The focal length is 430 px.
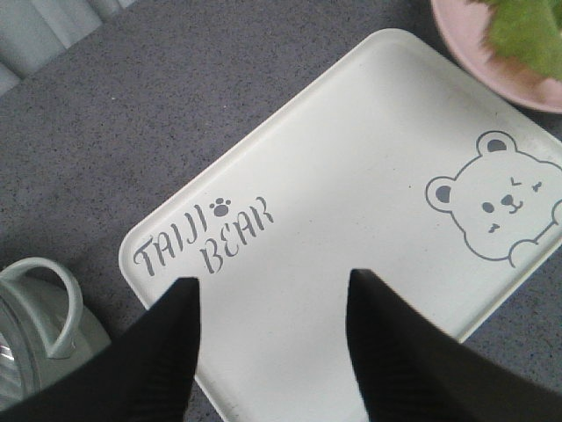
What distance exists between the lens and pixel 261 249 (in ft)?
1.279

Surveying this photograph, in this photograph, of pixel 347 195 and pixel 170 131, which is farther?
pixel 170 131

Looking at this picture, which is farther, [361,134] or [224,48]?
[224,48]

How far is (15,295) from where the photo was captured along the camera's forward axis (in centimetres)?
28.7

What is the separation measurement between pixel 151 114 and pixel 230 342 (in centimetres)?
24.7

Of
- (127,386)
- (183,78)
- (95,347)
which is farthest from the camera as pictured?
(183,78)

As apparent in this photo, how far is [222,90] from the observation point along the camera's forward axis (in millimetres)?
463

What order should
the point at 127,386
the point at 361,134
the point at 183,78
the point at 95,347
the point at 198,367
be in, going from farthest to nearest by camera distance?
1. the point at 183,78
2. the point at 361,134
3. the point at 198,367
4. the point at 95,347
5. the point at 127,386

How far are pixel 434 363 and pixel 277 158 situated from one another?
351mm

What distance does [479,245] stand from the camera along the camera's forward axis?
37.0 cm

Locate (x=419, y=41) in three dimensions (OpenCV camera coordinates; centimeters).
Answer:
(15.2, -15.5, 45.0)

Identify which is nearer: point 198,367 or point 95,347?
point 95,347

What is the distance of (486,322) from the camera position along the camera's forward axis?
1.156 ft

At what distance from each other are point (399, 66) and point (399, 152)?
9.7cm

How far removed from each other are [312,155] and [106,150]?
0.699 feet

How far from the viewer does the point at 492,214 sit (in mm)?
378

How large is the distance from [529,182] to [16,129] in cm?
51.5

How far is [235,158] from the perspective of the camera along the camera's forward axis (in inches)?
16.79

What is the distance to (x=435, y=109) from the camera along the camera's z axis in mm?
421

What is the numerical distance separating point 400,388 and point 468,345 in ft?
1.008

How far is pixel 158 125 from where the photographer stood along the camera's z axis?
0.456 m

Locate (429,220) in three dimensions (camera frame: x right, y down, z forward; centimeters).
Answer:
(13.8, 2.4, 38.1)

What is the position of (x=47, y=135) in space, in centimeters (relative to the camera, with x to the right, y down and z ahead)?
(-23.8, -6.1, 46.8)
